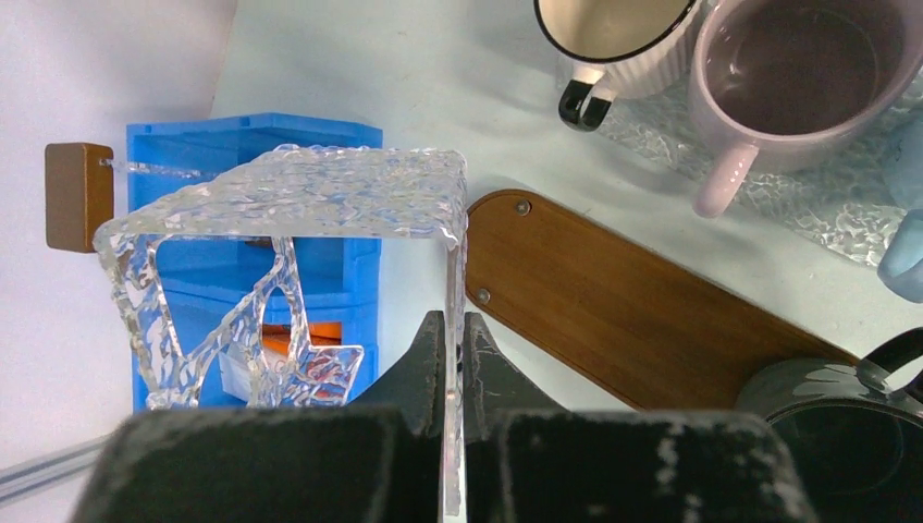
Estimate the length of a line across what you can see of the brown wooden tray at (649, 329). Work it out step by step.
Physical span ≈ 9.9 cm
Edge pixels: (608, 390), (673, 264)
Span in the image = √((673 - 608)² + (390 - 264)²) = 142 px
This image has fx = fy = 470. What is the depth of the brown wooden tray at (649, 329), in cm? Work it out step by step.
Depth = focal length · physical span / span in the image = 470 · 9.9 / 142 = 32.8 cm
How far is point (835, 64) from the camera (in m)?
0.27
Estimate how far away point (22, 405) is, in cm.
55.6
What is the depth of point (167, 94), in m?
0.53
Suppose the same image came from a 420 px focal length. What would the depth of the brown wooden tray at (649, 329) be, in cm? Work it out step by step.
Depth = focal length · physical span / span in the image = 420 · 9.9 / 142 = 29.3 cm
